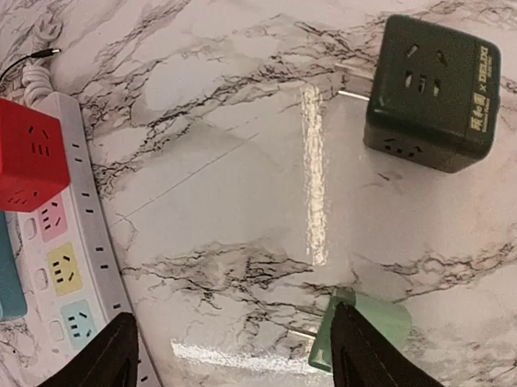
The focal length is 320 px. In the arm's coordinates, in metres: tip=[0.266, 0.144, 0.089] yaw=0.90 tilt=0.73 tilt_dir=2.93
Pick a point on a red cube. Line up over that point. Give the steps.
Red cube: at (16, 165)
Spot straight below the gripper: (285, 284)
Error right in the image ~ -0.143 m
Error up in the image ~ 0.068 m
Image right, in the arm's axes = (cos(yaw), sin(yaw)) = (cos(0.90), sin(0.90)) = (0.622, 0.783)
Image up, in the arm's axes = (-sin(yaw), cos(yaw)) = (-0.783, 0.622)
Move = error right * image right + error up * image up = -0.143 * (0.622, 0.783) + 0.068 * (-0.783, 0.622) = (-0.142, -0.070) m
Goal = tip + move = (0.266, 0.144) + (-0.142, -0.070) = (0.124, 0.074) m
Distance to move = sqrt((-0.142)**2 + (-0.070)**2) = 0.158 m
Lined up to begin with (within 0.02 m)? 0.158 >= 0.02, so no
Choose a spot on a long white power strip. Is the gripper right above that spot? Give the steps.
Long white power strip: at (81, 294)
Spot straight below the gripper: (285, 284)
Error right in the image ~ -0.130 m
Error up in the image ~ -0.014 m
Image right, in the arm's axes = (cos(yaw), sin(yaw)) = (cos(0.90), sin(0.90)) = (0.622, 0.783)
Image up, in the arm's axes = (-sin(yaw), cos(yaw)) = (-0.783, 0.622)
Move = error right * image right + error up * image up = -0.130 * (0.622, 0.783) + (-0.014) * (-0.783, 0.622) = (-0.070, -0.110) m
Goal = tip + move = (0.266, 0.144) + (-0.070, -0.110) = (0.196, 0.034) m
Distance to move = sqrt((-0.070)**2 + (-0.110)**2) = 0.130 m
Lined up (within 0.02 m)? 0.130 >= 0.02, so no
